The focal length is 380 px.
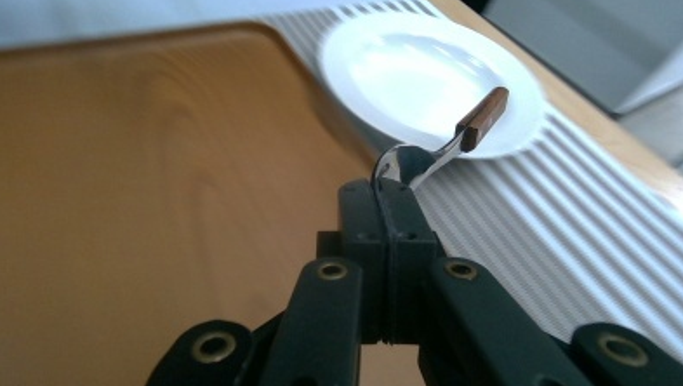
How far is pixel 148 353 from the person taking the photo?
190 mm

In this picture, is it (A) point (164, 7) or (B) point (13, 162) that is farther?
(A) point (164, 7)

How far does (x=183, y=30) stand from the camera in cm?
34.7

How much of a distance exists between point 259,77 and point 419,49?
16.4 cm

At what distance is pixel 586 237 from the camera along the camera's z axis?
29.6cm

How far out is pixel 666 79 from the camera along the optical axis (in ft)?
5.194

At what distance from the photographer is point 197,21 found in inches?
14.91

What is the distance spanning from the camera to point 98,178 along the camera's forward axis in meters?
0.247

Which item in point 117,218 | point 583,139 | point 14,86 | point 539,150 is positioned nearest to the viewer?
point 117,218

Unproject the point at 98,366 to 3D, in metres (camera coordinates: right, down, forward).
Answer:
(-0.119, 0.084, 0.183)

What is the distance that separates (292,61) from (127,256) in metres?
0.226

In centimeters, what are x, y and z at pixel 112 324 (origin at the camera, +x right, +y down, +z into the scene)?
(-11.9, 6.8, 19.5)

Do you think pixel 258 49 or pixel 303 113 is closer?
pixel 303 113

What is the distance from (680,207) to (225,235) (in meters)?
0.394

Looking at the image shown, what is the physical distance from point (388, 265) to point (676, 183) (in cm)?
43.4

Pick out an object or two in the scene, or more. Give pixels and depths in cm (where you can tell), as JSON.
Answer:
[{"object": "brown handle", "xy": [484, 117]}, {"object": "plate", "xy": [421, 77], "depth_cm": 36.6}]

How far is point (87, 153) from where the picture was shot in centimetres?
25.6

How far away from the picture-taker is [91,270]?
210 millimetres
